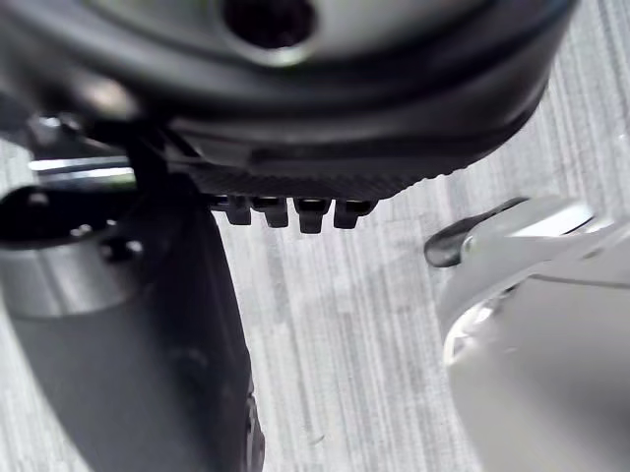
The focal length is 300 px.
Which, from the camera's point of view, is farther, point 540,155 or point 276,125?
point 540,155

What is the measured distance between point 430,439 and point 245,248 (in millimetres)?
577

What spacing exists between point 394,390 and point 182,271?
683 millimetres

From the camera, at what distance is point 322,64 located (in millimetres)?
42

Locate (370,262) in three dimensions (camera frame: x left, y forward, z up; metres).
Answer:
(-0.108, 0.629, -0.047)

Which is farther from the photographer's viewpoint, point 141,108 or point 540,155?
point 540,155

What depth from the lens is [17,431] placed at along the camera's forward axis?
2.637ft

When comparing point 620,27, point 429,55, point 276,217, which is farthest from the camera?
point 620,27

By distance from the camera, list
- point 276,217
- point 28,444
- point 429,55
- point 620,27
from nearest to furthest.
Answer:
1. point 429,55
2. point 276,217
3. point 620,27
4. point 28,444

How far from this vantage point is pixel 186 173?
0.182ft

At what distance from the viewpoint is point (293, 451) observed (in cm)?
71.4

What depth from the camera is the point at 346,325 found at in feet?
2.144

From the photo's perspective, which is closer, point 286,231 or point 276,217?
point 276,217

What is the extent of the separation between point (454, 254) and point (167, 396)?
0.564m

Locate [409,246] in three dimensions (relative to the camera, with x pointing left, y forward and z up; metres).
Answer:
(-0.184, 0.603, -0.013)

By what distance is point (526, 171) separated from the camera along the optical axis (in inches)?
21.35

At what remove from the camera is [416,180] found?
75mm

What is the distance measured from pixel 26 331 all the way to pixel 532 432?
0.862 ft

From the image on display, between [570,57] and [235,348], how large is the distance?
0.734m

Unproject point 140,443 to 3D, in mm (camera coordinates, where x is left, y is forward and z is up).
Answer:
(32, 52, -36)

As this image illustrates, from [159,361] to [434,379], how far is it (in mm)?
665

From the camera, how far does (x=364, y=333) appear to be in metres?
0.642

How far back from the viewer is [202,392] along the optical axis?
0.194ft
